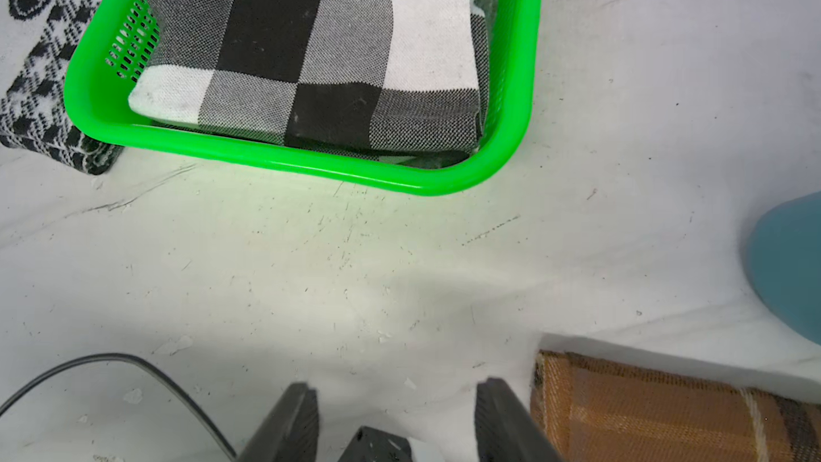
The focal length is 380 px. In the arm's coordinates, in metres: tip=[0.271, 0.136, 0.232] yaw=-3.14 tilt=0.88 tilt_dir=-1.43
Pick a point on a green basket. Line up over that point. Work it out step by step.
Green basket: at (120, 38)
Where the gripper would land: (439, 376)
Offset right in the picture ≈ -0.276 m
Offset up in the picture ≈ 0.260 m
Picture right, in the arm's axes = (cos(yaw), sin(yaw)) = (cos(-3.14), sin(-3.14)) = (-1.000, -0.002)
Picture up, in the arm's axes = (-sin(yaw), cos(yaw)) = (0.002, -1.000)
Move = offset right × picture right + offset up × picture up = -0.276 × (-1.000, -0.002) + 0.260 × (0.002, -1.000) = (0.277, -0.259) m
New position = tip + move = (0.271, 0.136) + (0.277, -0.259) = (0.548, -0.123) m
Length of the move = √(0.277² + (-0.259)²) = 0.379 m
Lined up before moving (within 0.02 m)? 0.379 ≥ 0.02, so no
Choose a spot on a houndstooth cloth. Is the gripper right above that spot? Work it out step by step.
Houndstooth cloth: at (321, 7)
Where the gripper would land: (439, 376)
Offset right in the picture ≈ -0.089 m
Offset up in the picture ≈ 0.275 m
Picture right, in the arm's axes = (cos(yaw), sin(yaw)) = (cos(-3.14), sin(-3.14)) = (-1.000, -0.002)
Picture up, in the arm's axes = (-sin(yaw), cos(yaw)) = (0.002, -1.000)
Move = offset right × picture right + offset up × picture up = -0.089 × (-1.000, -0.002) + 0.275 × (0.002, -1.000) = (0.090, -0.275) m
New position = tip + move = (0.271, 0.136) + (0.090, -0.275) = (0.361, -0.139) m
Length of the move = √(0.090² + (-0.275)²) = 0.289 m
Lined up (within 0.02 m)? 0.289 ≥ 0.02, so no
